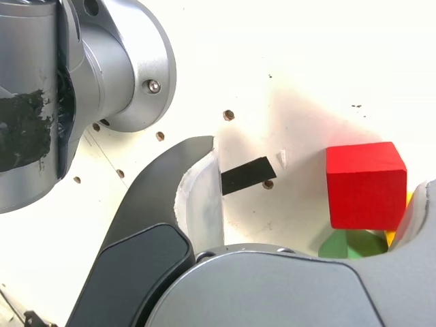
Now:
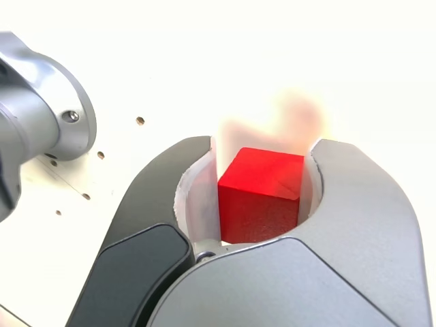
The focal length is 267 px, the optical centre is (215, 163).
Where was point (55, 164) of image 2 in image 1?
[97, 129]
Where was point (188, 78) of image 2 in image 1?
[310, 88]
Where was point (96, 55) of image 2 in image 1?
[208, 27]
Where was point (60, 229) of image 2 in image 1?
[72, 197]
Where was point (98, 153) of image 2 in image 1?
[157, 133]
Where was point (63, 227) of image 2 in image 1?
[75, 196]
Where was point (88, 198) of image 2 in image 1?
[122, 176]
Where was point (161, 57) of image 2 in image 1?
[289, 55]
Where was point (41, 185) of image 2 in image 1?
hidden
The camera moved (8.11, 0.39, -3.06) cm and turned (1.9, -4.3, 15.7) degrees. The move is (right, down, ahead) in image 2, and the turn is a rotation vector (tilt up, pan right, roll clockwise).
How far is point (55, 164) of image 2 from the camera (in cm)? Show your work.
Same point in image 1: (97, 129)
Lens distortion: small
With the camera's turn undone = (97, 129) rotated by (-1.9, 4.3, -15.7) degrees = (117, 168)
Parallax in x = 117 − 55 = 62 px
Pixels from centre = 117 − 215 = -98 px
Depth = (focal length × move right − pixels from centre × move ahead) / parallax = (267 × 8.11 − (-98) × (-3.06)) / 62 = (2165.37 − 299.88) / 62 = 1865.49 / 62 = 30.1 cm
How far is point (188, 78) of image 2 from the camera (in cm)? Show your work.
Same point in image 1: (310, 88)
Lens distortion: small
With the camera's turn undone = (310, 88) rotated by (-1.9, 4.3, -15.7) degrees = (308, 70)
Parallax in x = 308 − 188 = 120 px
Pixels from centre = 308 − 215 = 93 px
Depth = (focal length × move right − pixels from centre × move ahead) / parallax = (267 × 8.11 − 93 × (-3.06)) / 120 = (2165.37 − (-284.58)) / 120 = 2449.95 / 120 = 20.4 cm
